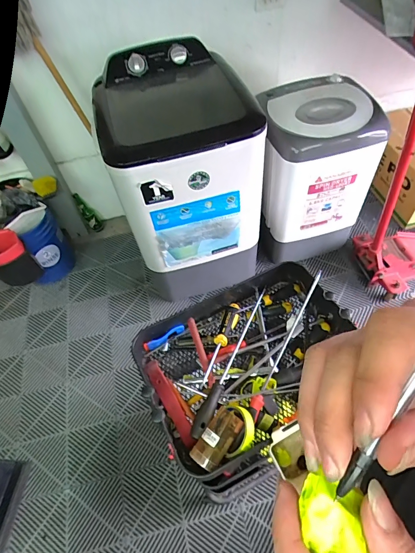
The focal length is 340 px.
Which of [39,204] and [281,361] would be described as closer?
[281,361]

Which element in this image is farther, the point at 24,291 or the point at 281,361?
the point at 24,291

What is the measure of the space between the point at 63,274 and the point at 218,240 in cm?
88.9

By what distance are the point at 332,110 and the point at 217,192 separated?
545 mm

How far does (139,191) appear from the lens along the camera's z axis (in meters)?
1.037

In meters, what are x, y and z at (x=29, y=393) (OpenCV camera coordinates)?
(-0.751, 0.493, 1.445)

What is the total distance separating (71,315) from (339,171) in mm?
1311

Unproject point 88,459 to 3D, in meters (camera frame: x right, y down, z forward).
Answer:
(-0.445, 0.685, 1.289)

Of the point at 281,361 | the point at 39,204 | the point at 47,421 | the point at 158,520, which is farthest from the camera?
the point at 39,204

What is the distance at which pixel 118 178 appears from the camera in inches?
39.45

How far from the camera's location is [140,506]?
1.203 m

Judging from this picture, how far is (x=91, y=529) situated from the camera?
1.167 m

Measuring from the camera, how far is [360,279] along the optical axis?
5.318 ft

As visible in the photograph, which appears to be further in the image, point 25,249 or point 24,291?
point 24,291

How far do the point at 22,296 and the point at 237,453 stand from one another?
1.491m

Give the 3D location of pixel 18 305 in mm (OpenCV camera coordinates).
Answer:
(-920, 142, 1676)

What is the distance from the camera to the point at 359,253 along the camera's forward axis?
5.380ft

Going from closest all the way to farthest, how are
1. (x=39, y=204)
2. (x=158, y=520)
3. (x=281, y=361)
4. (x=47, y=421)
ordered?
(x=281, y=361) < (x=158, y=520) < (x=47, y=421) < (x=39, y=204)

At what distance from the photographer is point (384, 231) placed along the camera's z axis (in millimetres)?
1536

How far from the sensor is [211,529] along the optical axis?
1143 millimetres

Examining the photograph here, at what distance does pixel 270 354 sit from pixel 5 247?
1.238 m

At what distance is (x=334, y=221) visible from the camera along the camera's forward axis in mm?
1504

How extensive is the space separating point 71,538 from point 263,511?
2.133 feet
